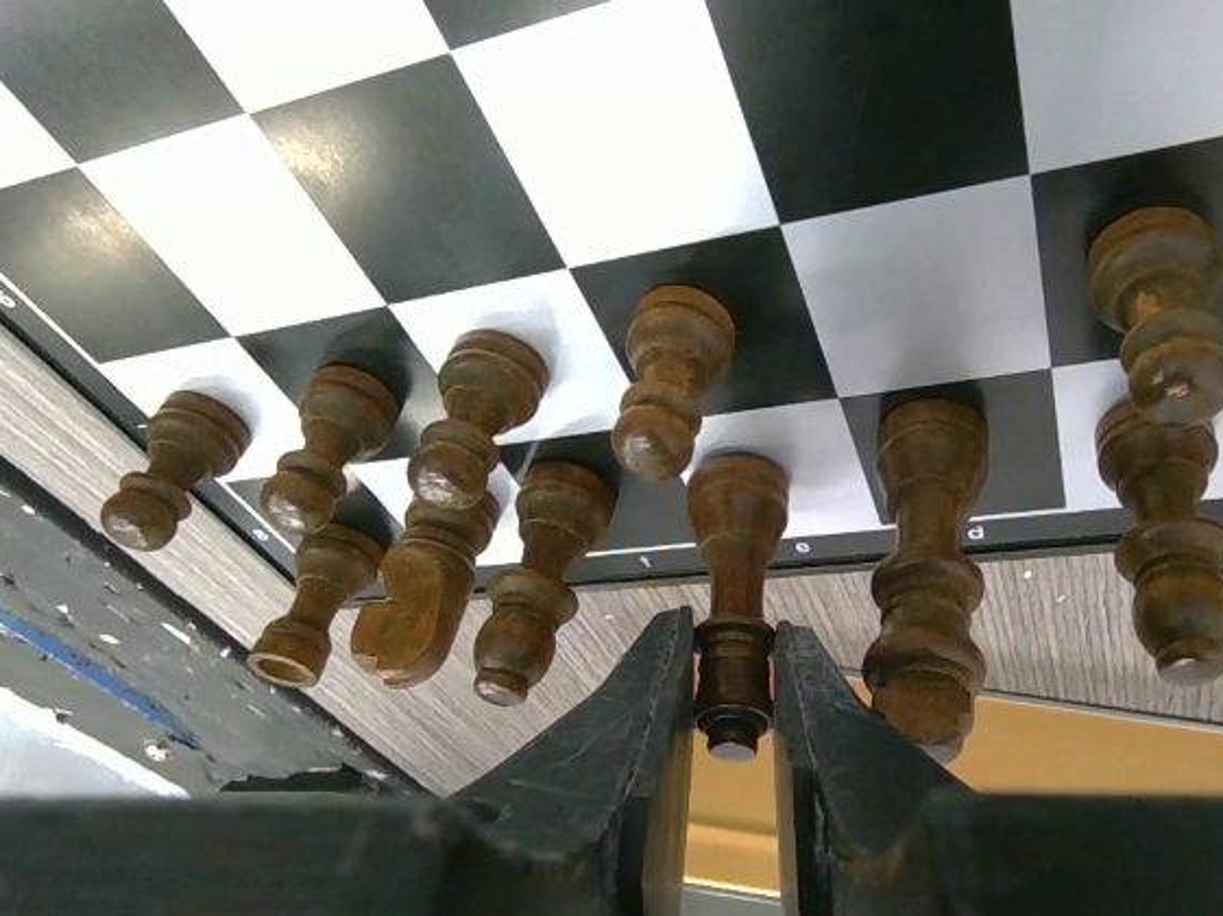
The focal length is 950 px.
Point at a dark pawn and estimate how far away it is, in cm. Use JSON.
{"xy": [197, 426], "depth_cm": 16.5}
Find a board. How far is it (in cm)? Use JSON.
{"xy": [240, 190], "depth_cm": 13.1}
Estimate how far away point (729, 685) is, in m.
0.134
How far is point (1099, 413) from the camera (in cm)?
14.2
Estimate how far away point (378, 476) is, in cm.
17.8
